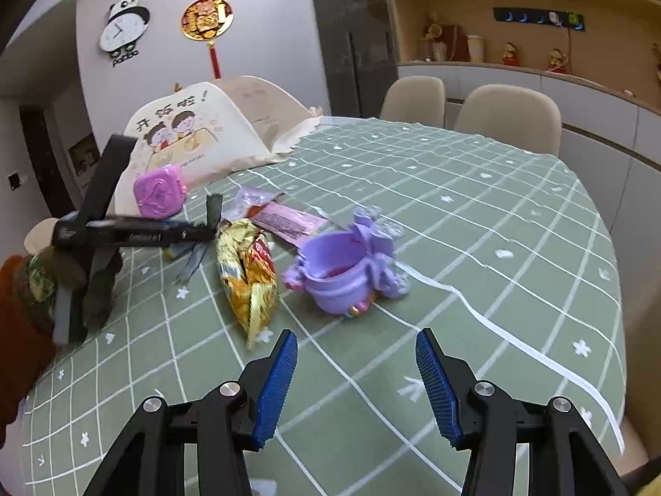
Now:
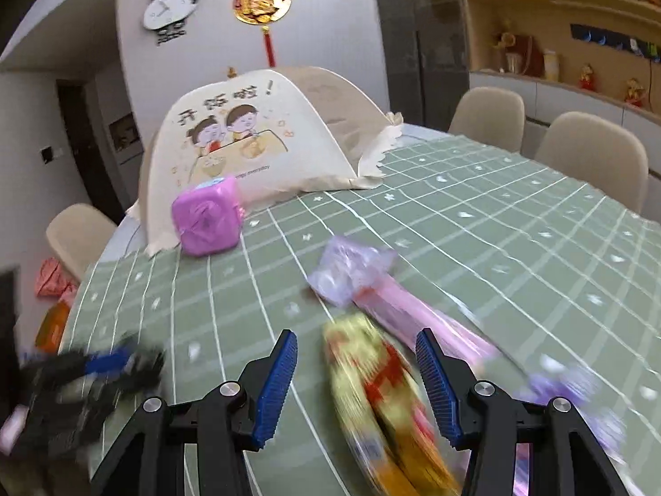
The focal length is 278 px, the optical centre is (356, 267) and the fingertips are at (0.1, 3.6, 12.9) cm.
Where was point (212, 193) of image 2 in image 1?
[162, 172]
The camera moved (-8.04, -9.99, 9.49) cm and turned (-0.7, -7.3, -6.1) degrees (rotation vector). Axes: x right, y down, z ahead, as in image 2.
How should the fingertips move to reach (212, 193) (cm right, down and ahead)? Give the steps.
Match in image 1: (162, 172)
Lens distortion: too large to triangulate
Estimated depth: about 28.2 cm
Right of the camera: about -16.7 cm
Down from the camera: about -8.6 cm
From the fingertips = (right, down, depth) - fingertips = (-16.7, -8.6, 28.2) - (0.1, 3.6, 12.9) = (-16.8, -12.2, 15.3) cm
Between the fingers? no
